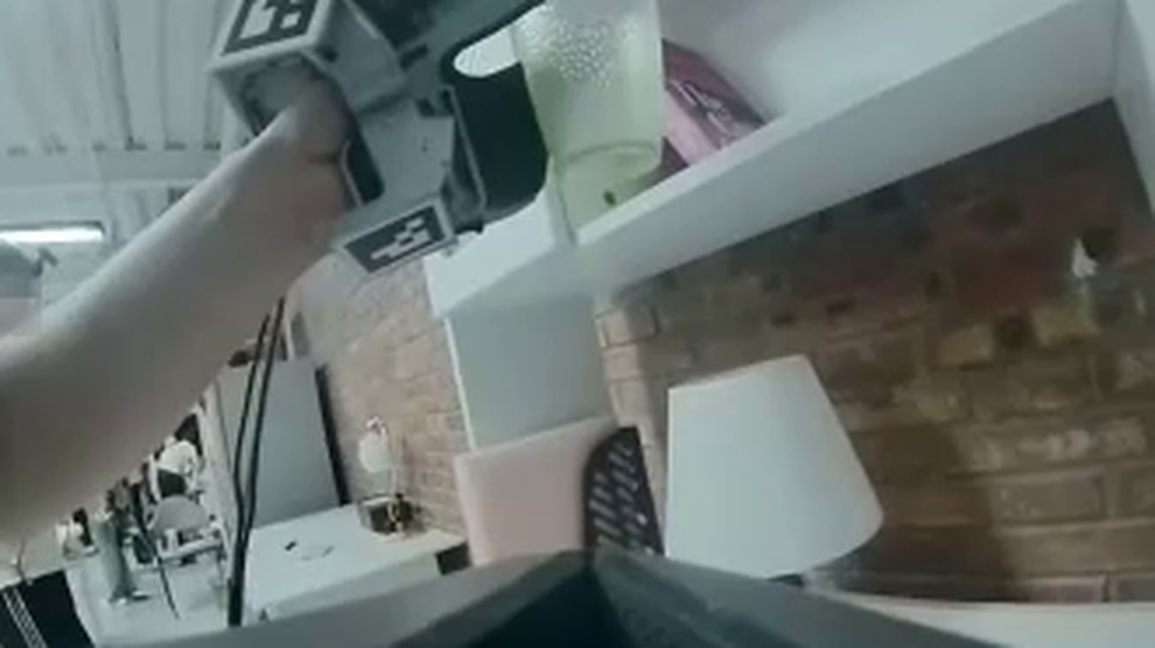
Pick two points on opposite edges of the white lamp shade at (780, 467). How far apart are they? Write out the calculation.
Real size ≈ 16.9 cm
Opposite edges: (671, 499), (849, 448)
Apparent size = √((849 − 671)² + (499 − 448)²) = 185 px
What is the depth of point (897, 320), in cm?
52.7
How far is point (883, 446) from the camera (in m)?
0.545
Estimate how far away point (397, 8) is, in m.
0.212
